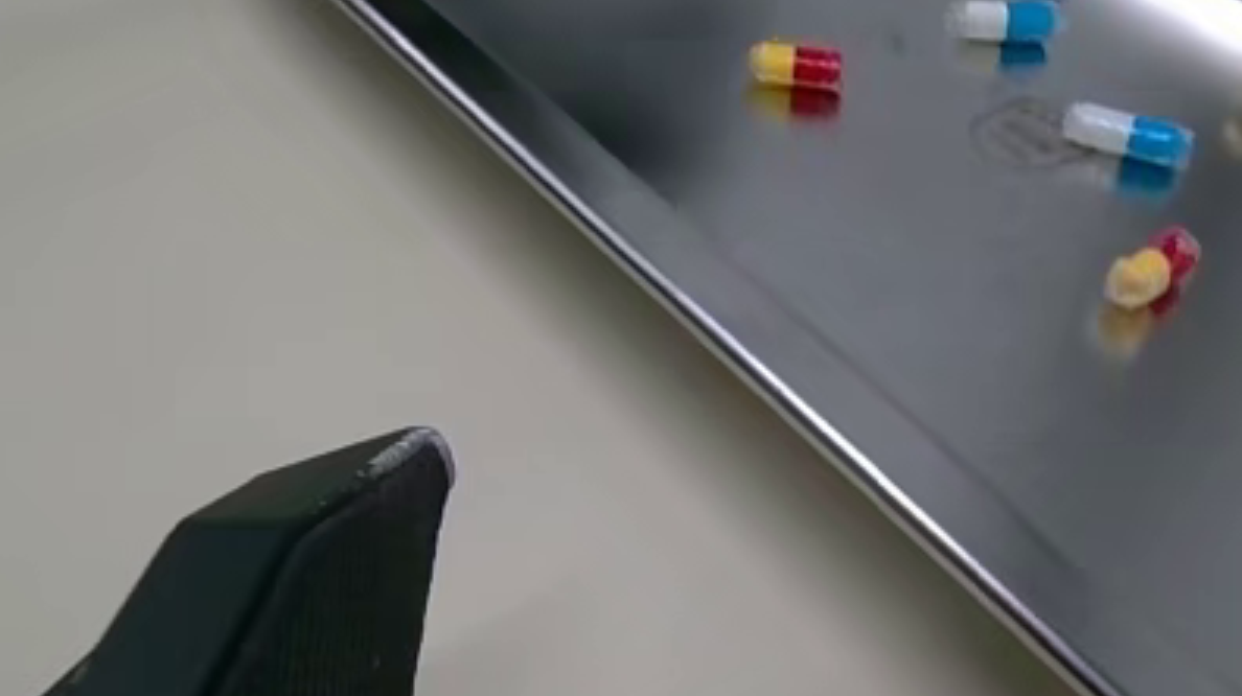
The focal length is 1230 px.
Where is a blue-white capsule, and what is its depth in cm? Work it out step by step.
Position in the image: (970, 17)
Edges: (948, 21), (1058, 21)
Span in pixels = 1058 − 948 = 110 px
True span ≈ 2.3 cm
Distance from the camera = focal length × true span ÷ span in pixels = 1230 × 2.3 ÷ 110 = 25.7 cm
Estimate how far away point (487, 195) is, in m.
0.198
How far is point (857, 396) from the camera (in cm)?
14.4
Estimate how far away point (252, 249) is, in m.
0.184
